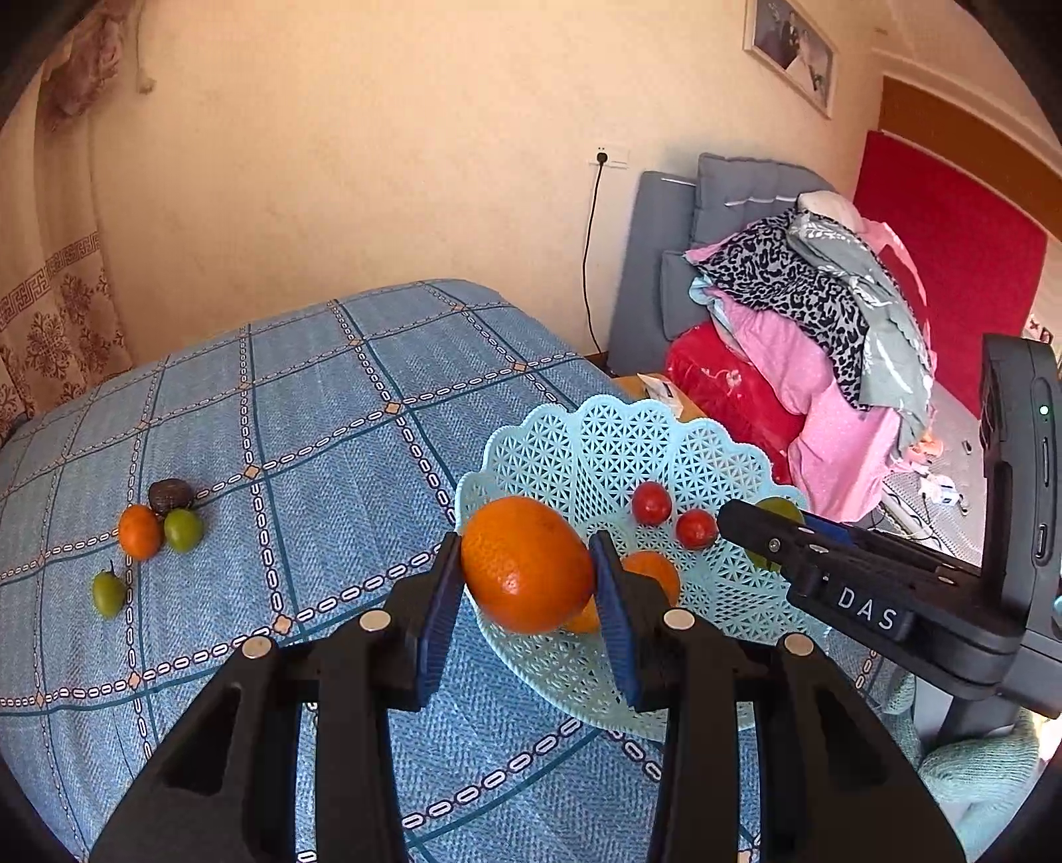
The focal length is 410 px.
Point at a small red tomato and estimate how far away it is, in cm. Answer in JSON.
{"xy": [650, 504], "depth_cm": 24.7}
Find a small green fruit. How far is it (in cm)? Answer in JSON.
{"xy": [182, 526], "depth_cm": 19.5}
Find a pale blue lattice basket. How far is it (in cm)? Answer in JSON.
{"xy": [584, 463], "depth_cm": 26.9}
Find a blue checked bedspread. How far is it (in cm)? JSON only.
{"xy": [326, 429], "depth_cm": 30.0}
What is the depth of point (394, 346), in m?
0.385
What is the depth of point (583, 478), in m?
0.267
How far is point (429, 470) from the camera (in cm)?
28.1
